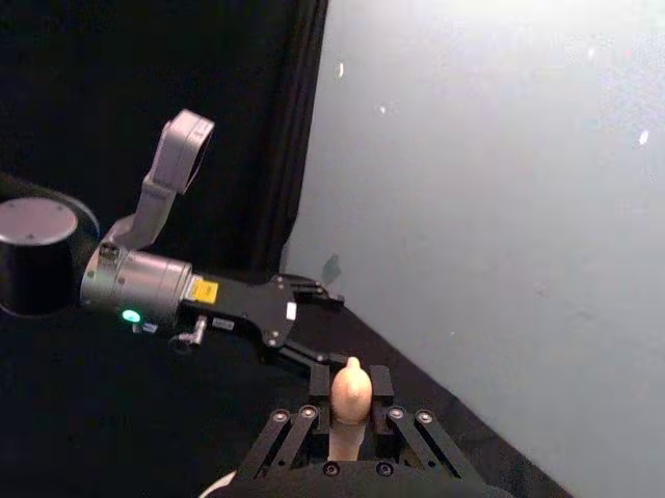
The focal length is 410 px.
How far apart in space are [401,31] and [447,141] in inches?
9.72

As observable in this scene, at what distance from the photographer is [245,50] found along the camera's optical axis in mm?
903

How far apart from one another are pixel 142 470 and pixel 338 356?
18.4cm

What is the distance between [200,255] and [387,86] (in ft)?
1.904

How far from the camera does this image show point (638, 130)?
391 mm

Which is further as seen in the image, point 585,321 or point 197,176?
point 197,176

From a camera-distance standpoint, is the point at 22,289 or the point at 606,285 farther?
the point at 606,285

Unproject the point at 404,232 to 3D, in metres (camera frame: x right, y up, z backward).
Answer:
(0.120, 0.027, -0.666)

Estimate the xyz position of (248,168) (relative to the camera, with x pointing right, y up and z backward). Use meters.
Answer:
(-0.196, 0.193, -0.980)

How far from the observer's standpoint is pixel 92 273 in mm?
315

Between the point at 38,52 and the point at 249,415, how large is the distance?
0.774 m

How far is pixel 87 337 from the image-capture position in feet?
1.616

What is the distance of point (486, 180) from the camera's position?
53.7cm

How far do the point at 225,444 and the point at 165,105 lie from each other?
73.7 cm

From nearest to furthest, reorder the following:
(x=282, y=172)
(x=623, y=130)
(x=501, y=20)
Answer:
1. (x=623, y=130)
2. (x=501, y=20)
3. (x=282, y=172)

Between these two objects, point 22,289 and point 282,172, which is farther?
point 282,172

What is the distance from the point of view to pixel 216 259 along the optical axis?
3.319 ft

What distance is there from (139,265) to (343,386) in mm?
246

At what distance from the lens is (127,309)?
327 mm

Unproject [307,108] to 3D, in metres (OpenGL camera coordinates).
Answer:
(-0.055, 0.329, -0.952)

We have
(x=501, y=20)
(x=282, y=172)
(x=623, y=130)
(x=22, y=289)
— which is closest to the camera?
(x=22, y=289)

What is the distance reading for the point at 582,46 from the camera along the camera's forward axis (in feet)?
1.449

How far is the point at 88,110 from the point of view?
2.656 ft
